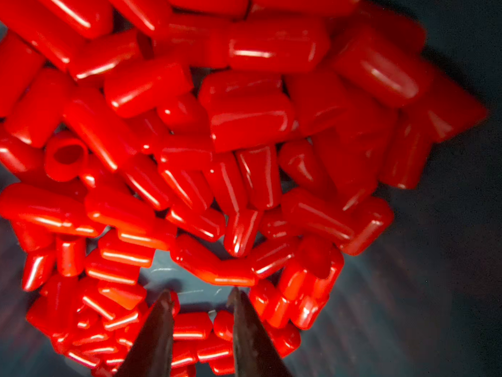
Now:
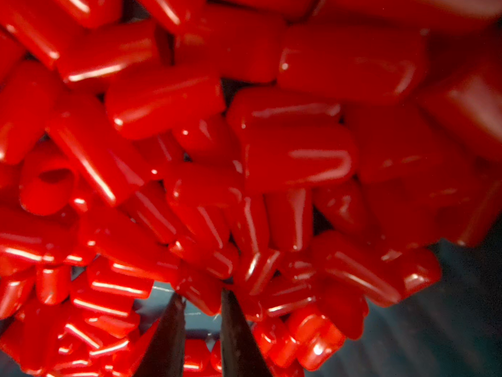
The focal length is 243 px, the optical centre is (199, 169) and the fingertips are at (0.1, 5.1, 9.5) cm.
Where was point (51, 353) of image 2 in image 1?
[71, 327]
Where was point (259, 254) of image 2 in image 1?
[240, 215]
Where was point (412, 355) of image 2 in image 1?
[389, 305]
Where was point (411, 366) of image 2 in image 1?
[390, 317]
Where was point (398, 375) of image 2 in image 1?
[380, 328]
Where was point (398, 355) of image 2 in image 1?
[377, 307]
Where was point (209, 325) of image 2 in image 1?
[212, 298]
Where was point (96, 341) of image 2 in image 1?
[109, 312]
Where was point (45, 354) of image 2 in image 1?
[66, 329]
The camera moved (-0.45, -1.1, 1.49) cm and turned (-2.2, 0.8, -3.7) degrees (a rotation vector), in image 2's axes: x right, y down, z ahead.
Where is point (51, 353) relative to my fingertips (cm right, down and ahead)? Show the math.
Same point in image 1: (71, 327)
Lens distortion: small
Without the rotation = (71, 327) rotated by (2.2, -0.8, 3.7) degrees = (60, 307)
Disparity in y = 307 - 353 = -46 px
Pixels from centre = 307 - 169 = 138 px
Depth = (focal length * move down - pixels from centre * move ahead) / disparity = (243 * (-1.1) - 138 * 1.49) / (-46) = (-267.3 - 205.62) / (-46) = -472.92 / (-46) = 10.3 cm
Right of the camera ≈ -6.3 cm
Down from the camera ≈ 7.3 cm
From the fingertips = (right, down, depth) - fingertips = (-6.3, 7.3, 10.3) - (0.1, 5.1, 9.5) = (-6.4, 2.2, 0.8) cm
Between the fingers? no
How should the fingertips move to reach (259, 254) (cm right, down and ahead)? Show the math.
Same point in image 1: (240, 215)
Lens distortion: small
Without the rotation = (240, 215) rotated by (2.2, -0.8, 3.7) degrees = (234, 208)
Disparity in y = 208 - 254 = -46 px
Pixels from centre = 208 - 169 = 39 px
Depth = (focal length * move down - pixels from centre * move ahead) / disparity = (243 * (-1.1) - 39 * 1.49) / (-46) = (-267.3 - 58.11) / (-46) = -325.41 / (-46) = 7.1 cm
Right of the camera ≈ 1.8 cm
Down from the camera ≈ 2.3 cm
From the fingertips = (right, down, depth) - fingertips = (1.8, 2.3, 7.1) - (0.1, 5.1, 9.5) = (1.7, -2.8, -2.4) cm
Between the fingers? no
